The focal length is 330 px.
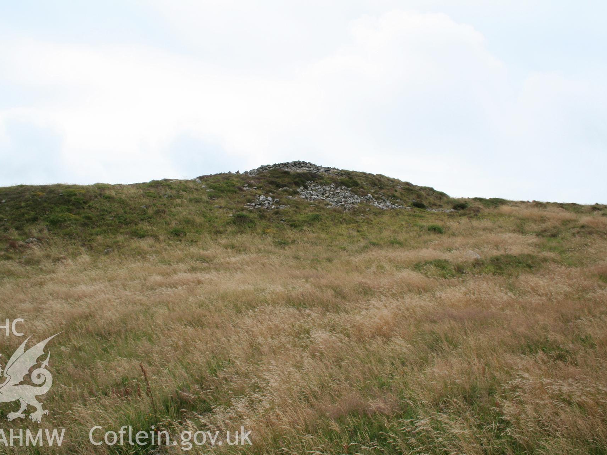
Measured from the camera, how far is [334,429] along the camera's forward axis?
3580 millimetres

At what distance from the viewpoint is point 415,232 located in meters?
22.3

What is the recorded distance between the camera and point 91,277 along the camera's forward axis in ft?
45.5

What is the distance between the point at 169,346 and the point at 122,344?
3.89 ft

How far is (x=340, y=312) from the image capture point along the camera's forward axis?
7788 mm

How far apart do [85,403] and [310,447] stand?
144 inches

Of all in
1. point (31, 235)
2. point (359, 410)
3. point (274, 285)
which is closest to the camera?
point (359, 410)

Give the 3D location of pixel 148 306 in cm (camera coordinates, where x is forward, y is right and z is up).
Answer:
(945, -451, -230)

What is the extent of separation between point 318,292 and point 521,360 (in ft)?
18.5

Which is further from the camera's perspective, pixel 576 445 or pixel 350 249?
pixel 350 249

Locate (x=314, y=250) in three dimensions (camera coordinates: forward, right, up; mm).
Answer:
(18537, 624, -1332)

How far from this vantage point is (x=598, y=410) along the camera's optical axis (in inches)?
131

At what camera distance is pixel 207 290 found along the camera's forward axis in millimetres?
10450

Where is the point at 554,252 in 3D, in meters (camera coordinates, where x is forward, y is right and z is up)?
(14.53, 11.10, -1.12)

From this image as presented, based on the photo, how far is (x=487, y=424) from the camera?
3.55 metres

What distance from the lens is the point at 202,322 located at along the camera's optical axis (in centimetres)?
769

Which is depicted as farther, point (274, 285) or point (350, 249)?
point (350, 249)

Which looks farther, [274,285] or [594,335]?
[274,285]

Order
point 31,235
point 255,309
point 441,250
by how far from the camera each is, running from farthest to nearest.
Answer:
point 31,235
point 441,250
point 255,309

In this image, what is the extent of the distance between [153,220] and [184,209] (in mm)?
2889

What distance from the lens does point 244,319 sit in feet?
24.6

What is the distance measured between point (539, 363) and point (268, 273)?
32.5 ft

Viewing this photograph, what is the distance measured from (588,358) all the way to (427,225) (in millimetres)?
20400
